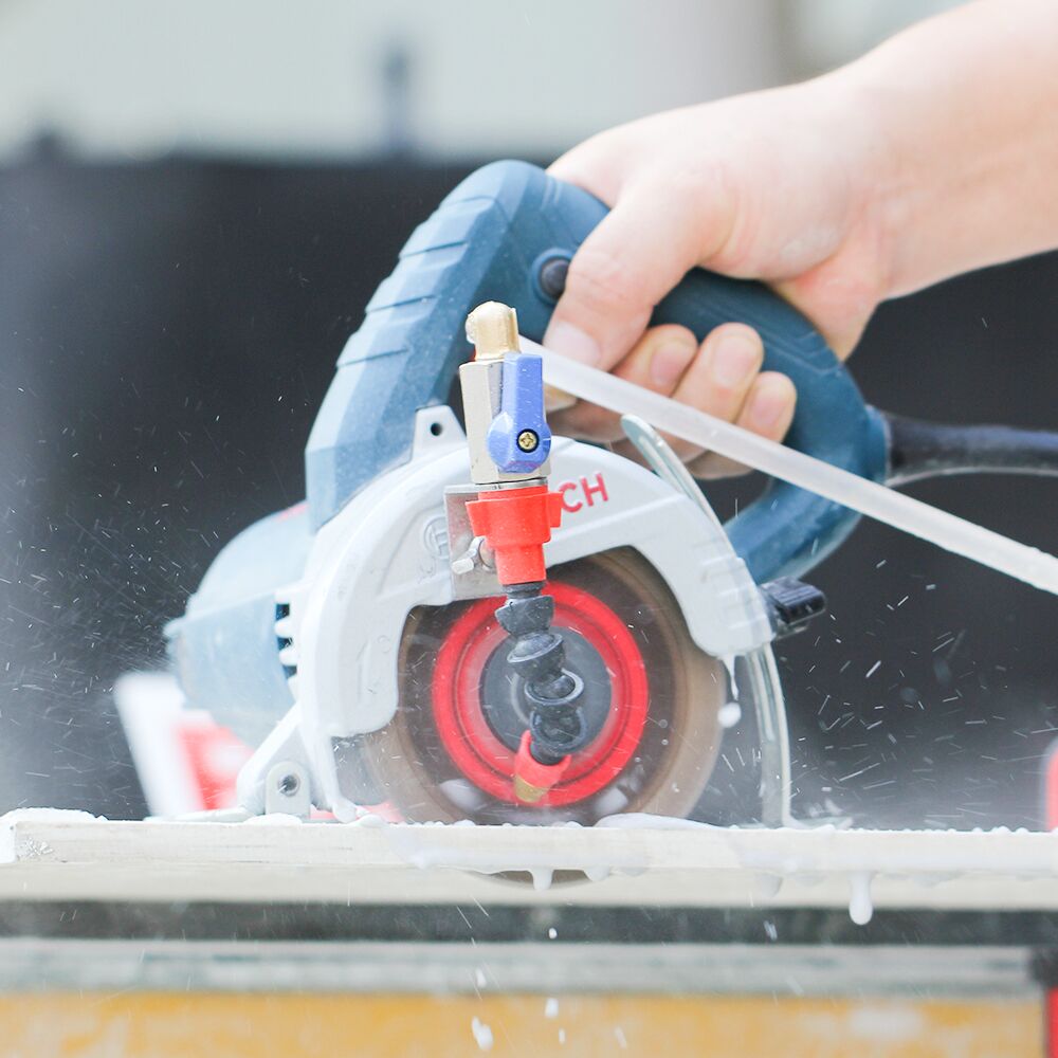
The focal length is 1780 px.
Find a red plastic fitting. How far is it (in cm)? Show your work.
Location: (516, 529)
Edge pixels: (512, 489), (523, 583)
Apparent size = √((523 − 512)² + (583 − 489)²) = 95 px
Actual size ≈ 2.6 cm
Distance from the camera = focal length × actual size / apparent size = 1780 × 2.6 / 95 = 48.7 cm
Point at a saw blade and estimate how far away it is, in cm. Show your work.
Location: (634, 716)
Edge pixels: (364, 748), (726, 672)
Apparent size = √((726 − 364)² + (748 − 672)²) = 370 px
Actual size ≈ 11.1 cm
Distance from the camera = focal length × actual size / apparent size = 1780 × 11.1 / 370 = 53.4 cm
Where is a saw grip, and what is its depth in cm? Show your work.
Location: (509, 272)
Edge pixels: (369, 306), (886, 437)
Apparent size = √((886 − 369)² + (437 − 306)²) = 533 px
Actual size ≈ 17.0 cm
Distance from the camera = focal length × actual size / apparent size = 1780 × 17.0 / 533 = 56.8 cm
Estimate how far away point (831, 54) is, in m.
0.711
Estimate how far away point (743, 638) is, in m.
0.541
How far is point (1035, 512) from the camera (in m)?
0.765
